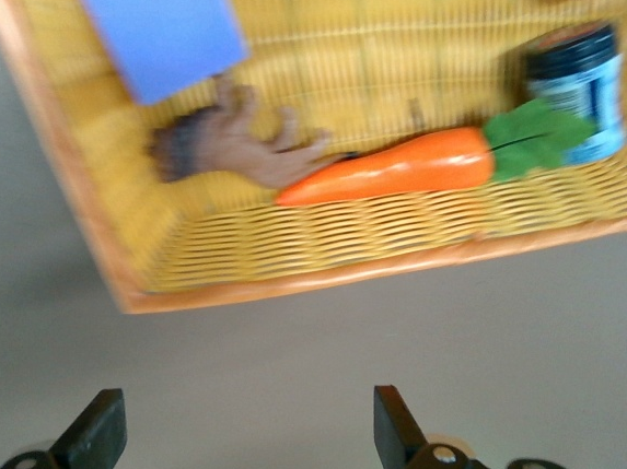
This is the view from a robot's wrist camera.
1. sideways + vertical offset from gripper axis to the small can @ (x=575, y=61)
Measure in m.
right 0.186 m; up 0.154 m
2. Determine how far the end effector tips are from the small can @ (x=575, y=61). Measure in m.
0.261 m
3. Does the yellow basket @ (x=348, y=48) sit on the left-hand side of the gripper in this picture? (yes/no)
no
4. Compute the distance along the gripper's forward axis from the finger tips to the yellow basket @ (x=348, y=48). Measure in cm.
12.4 cm
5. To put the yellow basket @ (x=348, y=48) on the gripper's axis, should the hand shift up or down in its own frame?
up
